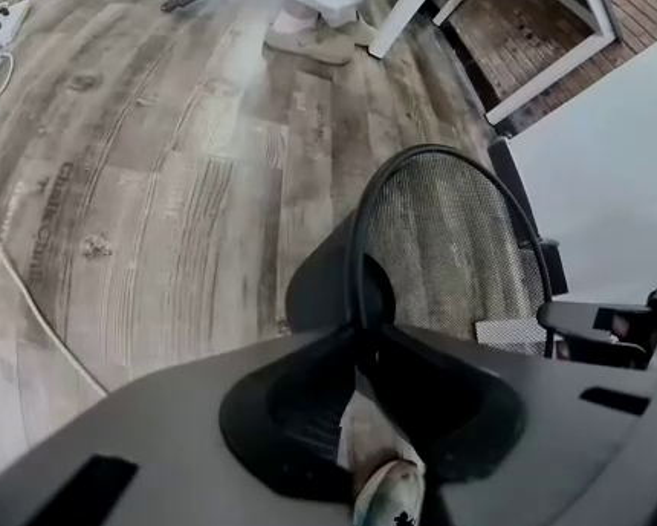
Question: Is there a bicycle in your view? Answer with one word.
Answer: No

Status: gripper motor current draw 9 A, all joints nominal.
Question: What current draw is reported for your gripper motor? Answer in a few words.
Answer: 9 A

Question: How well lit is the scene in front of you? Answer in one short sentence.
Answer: The scene is well lit, with a bright patch of light reflecting off the floor.

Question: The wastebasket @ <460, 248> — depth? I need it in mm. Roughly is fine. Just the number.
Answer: 533

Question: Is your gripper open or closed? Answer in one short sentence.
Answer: The gripper looks mostly closed, with its fingertips close together at a dark rim.

